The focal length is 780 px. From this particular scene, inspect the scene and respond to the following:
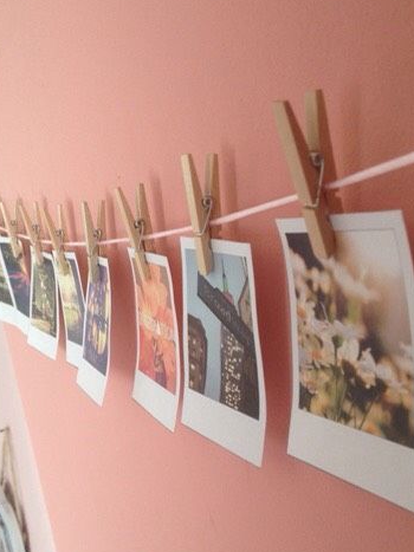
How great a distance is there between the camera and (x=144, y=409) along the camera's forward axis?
2.55ft

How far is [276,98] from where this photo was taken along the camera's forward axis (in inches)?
19.3

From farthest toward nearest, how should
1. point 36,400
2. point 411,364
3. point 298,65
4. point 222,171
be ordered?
point 36,400
point 222,171
point 298,65
point 411,364

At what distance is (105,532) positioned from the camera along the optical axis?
105cm

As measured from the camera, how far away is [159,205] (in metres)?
0.68

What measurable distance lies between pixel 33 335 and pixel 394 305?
761mm

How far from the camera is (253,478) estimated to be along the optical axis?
1.97ft

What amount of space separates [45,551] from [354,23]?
4.19 ft

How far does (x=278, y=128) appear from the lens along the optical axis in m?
0.40

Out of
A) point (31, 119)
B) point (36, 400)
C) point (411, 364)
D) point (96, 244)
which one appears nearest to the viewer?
point (411, 364)

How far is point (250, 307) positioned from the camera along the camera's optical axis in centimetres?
51

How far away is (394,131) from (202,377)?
0.84 ft

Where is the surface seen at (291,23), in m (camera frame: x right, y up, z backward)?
(0.05, 0.15, -0.47)

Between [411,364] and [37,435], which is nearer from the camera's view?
[411,364]

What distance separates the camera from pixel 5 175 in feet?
4.04

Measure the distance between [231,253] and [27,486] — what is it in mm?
1177

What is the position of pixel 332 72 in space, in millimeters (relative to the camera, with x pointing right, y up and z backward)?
(70, 113, -441)

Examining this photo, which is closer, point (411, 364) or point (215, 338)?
point (411, 364)

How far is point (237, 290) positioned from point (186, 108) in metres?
0.16

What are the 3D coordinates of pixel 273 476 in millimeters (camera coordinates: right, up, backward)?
(49, -149, -570)

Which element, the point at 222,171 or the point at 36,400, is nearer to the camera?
the point at 222,171

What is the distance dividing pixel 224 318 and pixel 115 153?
28 cm

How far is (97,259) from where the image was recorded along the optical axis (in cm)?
79
